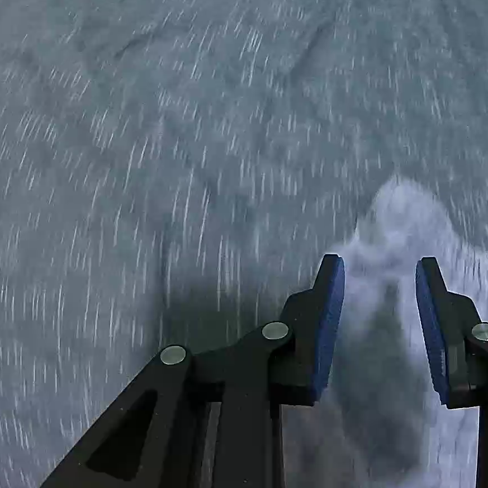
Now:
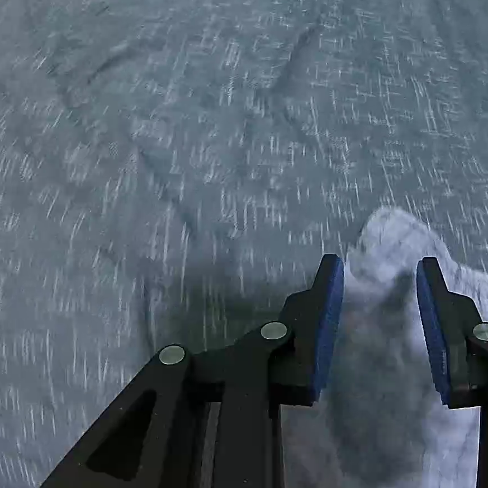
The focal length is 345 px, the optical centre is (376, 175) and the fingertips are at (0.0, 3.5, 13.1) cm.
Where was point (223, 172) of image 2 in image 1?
[243, 144]
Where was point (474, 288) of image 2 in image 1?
[474, 267]
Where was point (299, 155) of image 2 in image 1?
[314, 134]
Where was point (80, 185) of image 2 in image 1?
[105, 148]
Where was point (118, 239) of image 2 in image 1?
[140, 198]
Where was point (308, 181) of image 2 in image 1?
[322, 157]
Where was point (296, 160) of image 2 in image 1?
[311, 138]
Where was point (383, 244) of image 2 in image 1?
[391, 212]
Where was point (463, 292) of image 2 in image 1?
[463, 280]
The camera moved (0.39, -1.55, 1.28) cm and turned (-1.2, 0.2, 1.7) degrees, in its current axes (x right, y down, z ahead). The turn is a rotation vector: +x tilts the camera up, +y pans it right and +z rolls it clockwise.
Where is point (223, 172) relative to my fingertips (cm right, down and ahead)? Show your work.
Match in image 1: (243, 144)
Lens distortion: large, but it has little effect on this depth
With the camera's turn undone = (243, 144) rotated by (1.2, -0.2, -1.7) degrees = (240, 141)
Parallax in y = 141 - 172 = -31 px
Pixels from centre = 141 - 175 = -34 px
Depth = (focal length · move down - pixels from centre · move ahead) / parallax = (345 · (-1.55) - (-34) · 1.28) / (-31) = (-534.75 - (-43.52)) / (-31) = -491.23 / (-31) = 15.8 cm
Right of the camera ≈ -7.5 cm
Down from the camera ≈ -0.2 cm
Offset = (right, down, depth) - fingertips = (-7.5, -0.2, 15.8) - (0.0, 3.5, 13.1) = (-7.5, -3.7, 2.7) cm
Between the fingers? no
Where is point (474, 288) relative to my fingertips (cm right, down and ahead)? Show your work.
Match in image 1: (474, 267)
Lens distortion: too large to triangulate
Estimated depth ≈ 17.3 cm
Right of the camera ≈ 5.3 cm
Down from the camera ≈ 6.1 cm
Offset = (right, down, depth) - fingertips = (5.3, 6.1, 17.3) - (0.0, 3.5, 13.1) = (5.3, 2.6, 4.2) cm
Between the fingers? no
